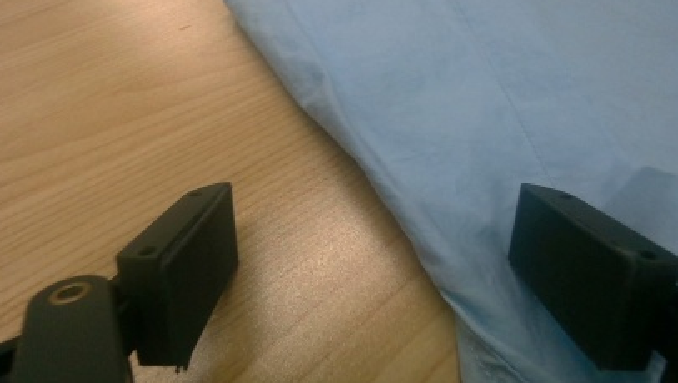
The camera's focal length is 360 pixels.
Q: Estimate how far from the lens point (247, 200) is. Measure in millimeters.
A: 113 mm
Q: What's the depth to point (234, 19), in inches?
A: 6.0 in
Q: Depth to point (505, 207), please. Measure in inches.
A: 4.0 in
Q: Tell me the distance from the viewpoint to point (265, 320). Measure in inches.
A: 3.8 in
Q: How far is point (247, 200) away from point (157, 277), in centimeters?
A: 5.3 cm
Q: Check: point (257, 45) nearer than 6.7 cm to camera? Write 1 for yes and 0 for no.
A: 0
